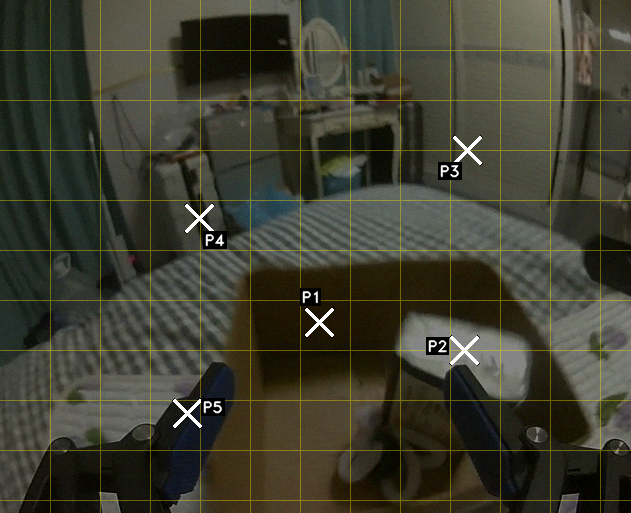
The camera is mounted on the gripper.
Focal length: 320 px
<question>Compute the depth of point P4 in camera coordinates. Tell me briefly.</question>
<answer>Roughly 159.1 centimetres.</answer>
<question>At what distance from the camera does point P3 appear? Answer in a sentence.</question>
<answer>The depth is 212.8 centimetres.</answer>
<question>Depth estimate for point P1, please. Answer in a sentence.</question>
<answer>It's about 27.8 centimetres away.</answer>
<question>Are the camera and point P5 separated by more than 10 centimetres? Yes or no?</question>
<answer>no</answer>
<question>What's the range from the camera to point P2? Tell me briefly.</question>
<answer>Roughly 16.5 centimetres.</answer>
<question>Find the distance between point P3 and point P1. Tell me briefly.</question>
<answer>Close to 233.7 centimetres.</answer>
